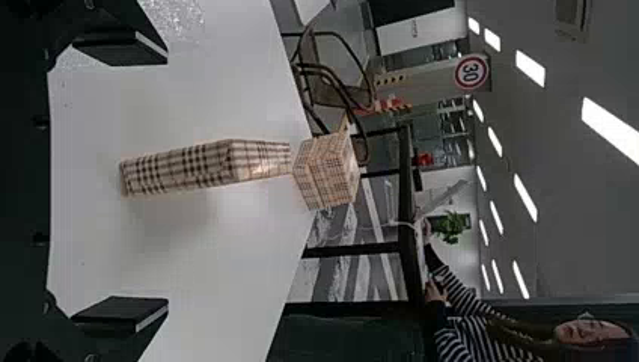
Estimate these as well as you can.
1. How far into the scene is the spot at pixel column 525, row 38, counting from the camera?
179.6 inches
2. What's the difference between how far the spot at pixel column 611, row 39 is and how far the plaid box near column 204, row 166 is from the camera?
101.8 inches
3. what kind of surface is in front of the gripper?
It's a plain white tabletop.
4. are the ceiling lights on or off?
The ceiling lights are on.
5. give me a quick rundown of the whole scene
The view is turned sideways and shows a white table with plaid-patterned boxes on it, with the black gripper fingers at the edge. Behind it is an indoor space with a chair, a green plant, a round sign reading 30 and rows of ceiling lights. A person in a black-and-white striped top is off to one side.
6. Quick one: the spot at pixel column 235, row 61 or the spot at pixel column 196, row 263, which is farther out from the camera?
the spot at pixel column 235, row 61
